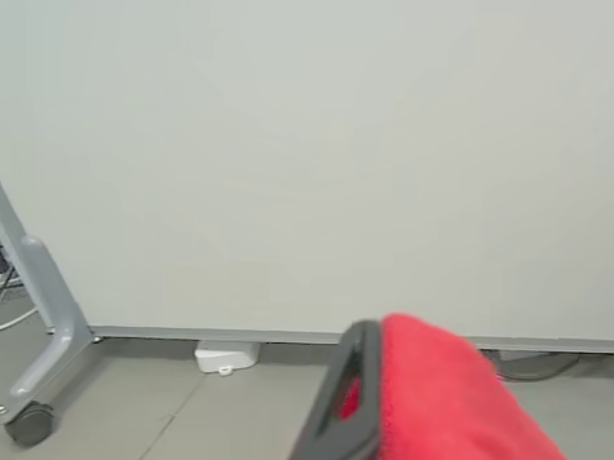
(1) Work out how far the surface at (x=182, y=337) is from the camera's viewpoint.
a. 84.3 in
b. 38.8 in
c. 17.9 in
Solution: b
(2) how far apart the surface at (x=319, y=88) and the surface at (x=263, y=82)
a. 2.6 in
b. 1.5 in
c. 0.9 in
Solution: a
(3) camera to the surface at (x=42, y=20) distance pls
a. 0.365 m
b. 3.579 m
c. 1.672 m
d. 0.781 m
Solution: d
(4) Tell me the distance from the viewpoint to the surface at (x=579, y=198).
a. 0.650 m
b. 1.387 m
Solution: a
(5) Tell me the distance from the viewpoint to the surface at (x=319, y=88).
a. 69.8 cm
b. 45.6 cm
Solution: a
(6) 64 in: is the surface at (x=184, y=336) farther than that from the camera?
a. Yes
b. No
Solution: b
